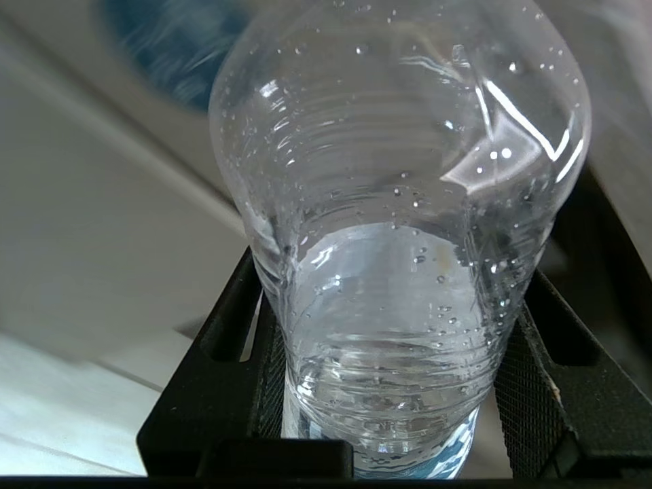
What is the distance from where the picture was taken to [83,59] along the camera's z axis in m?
0.307

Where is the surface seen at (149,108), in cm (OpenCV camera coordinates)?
(-12.9, -10.0, 33.1)

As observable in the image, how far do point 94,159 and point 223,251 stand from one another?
0.138 metres

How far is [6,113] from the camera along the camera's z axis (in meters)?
0.341

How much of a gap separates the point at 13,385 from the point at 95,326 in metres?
0.235

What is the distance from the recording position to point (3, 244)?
1.610ft

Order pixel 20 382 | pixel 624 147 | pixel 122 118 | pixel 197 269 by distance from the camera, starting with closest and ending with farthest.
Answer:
pixel 624 147 < pixel 122 118 < pixel 197 269 < pixel 20 382

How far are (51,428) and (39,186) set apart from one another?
0.522 m

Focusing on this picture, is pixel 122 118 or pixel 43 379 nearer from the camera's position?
pixel 122 118

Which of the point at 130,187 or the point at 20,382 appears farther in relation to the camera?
the point at 20,382

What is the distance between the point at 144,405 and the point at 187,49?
0.742m

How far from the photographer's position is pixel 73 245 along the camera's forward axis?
47.3 centimetres

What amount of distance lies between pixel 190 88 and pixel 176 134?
0.048m

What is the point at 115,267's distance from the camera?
19.65 inches

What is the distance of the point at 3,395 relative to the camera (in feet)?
2.326

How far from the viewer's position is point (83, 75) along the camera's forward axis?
31.7 centimetres

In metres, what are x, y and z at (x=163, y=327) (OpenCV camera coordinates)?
(-0.216, 0.110, 0.597)

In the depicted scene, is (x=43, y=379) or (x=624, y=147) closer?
(x=624, y=147)

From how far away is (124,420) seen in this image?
81.8 cm

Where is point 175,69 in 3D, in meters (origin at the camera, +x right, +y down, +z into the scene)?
(-0.100, -0.117, 0.300)

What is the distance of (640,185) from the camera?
26.2 cm

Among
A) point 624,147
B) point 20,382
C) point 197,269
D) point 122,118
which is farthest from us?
point 20,382

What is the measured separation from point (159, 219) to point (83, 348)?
40.2cm
